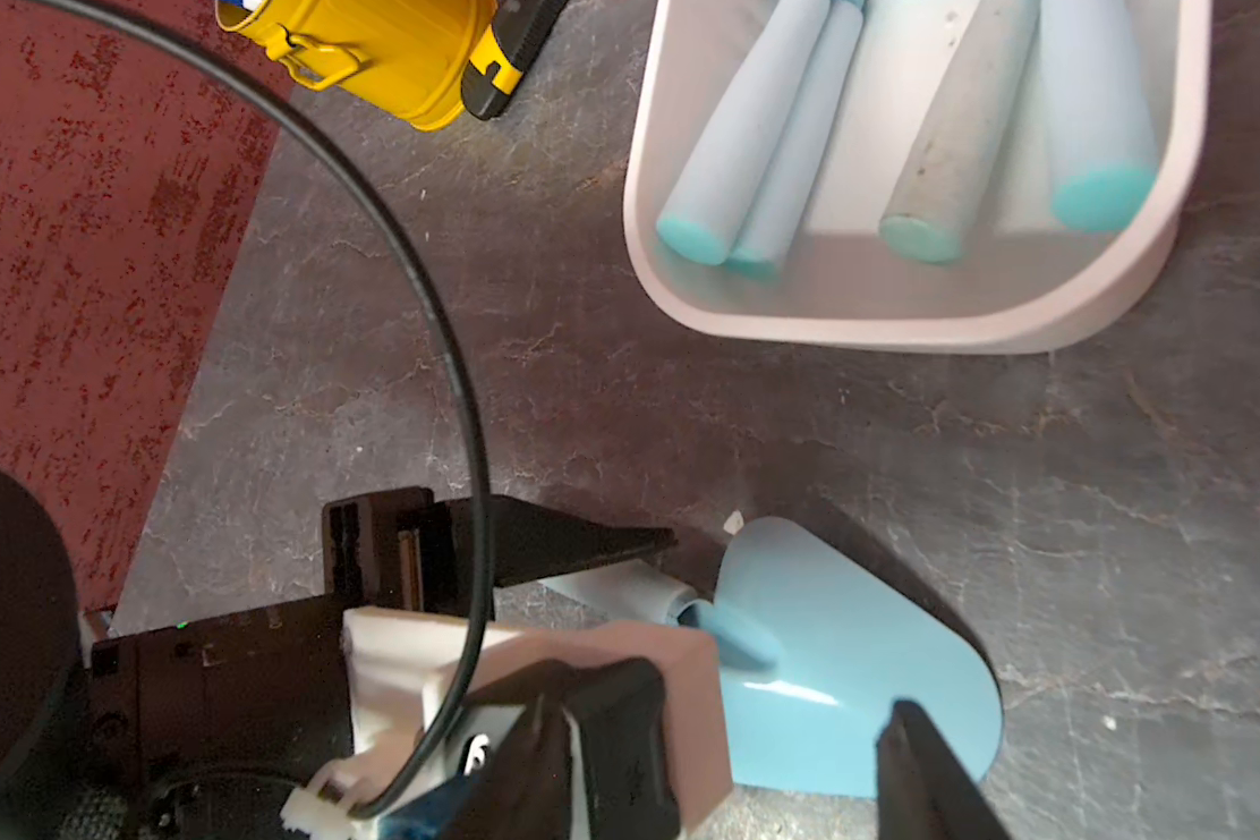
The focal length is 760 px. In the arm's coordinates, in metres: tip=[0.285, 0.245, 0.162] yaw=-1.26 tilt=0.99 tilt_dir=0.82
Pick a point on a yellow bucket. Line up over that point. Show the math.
Yellow bucket: at (375, 20)
Going straight down, the gripper lands at: (1043, 684)
Error right in the picture ≈ -0.269 m
Error up in the picture ≈ 0.283 m
Picture right, in the arm's axes = (cos(yaw), sin(yaw)) = (cos(-1.26), sin(-1.26)) = (0.306, -0.952)
Picture up, in the arm's axes = (-sin(yaw), cos(yaw)) = (0.952, 0.306)
Move = error right × picture right + error up × picture up = -0.269 × (0.306, -0.952) + 0.283 × (0.952, 0.306) = (0.187, 0.343) m
Goal = tip + move = (0.285, 0.245) + (0.187, 0.343) = (0.472, 0.588) m
Distance to move = √(0.187² + 0.343²) = 0.391 m
Lined up to begin with (within 0.02 m)? 0.391 ≥ 0.02, so no
